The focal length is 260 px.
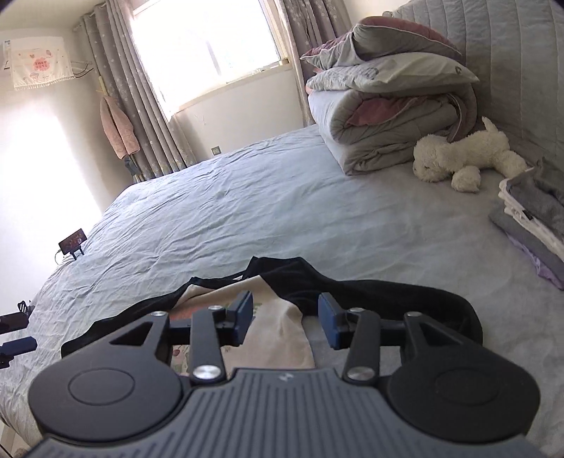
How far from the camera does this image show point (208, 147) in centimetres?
258.8

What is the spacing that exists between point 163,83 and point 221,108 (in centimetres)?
70.5

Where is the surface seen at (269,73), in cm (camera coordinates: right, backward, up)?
(-14.1, -217.0, 153.3)

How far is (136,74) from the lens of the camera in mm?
1958

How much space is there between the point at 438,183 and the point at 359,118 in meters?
0.29

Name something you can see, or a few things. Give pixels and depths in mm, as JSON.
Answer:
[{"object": "white plush dog", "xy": [465, 159], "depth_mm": 507}, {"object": "stand", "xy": [73, 253], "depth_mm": 1016}, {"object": "wrinkled pale blue bedsheet", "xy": [282, 197], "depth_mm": 780}, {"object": "black sleeve", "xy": [388, 292], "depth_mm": 343}]

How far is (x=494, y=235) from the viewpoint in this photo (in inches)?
14.84

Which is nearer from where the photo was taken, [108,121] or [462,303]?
[462,303]

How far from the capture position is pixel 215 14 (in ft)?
6.18

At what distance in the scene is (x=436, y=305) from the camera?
0.30 metres

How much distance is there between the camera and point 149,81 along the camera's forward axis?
79.41 inches

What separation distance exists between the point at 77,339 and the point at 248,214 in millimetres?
599

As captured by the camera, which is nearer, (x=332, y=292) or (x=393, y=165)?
(x=332, y=292)

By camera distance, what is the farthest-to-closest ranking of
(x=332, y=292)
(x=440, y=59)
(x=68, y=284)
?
1. (x=68, y=284)
2. (x=440, y=59)
3. (x=332, y=292)

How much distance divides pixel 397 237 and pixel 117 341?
49.5 cm

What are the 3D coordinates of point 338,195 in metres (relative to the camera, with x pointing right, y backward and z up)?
(0.143, -0.685, 0.103)

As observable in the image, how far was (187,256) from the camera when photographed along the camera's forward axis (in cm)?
67.3

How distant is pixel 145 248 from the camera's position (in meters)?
0.81
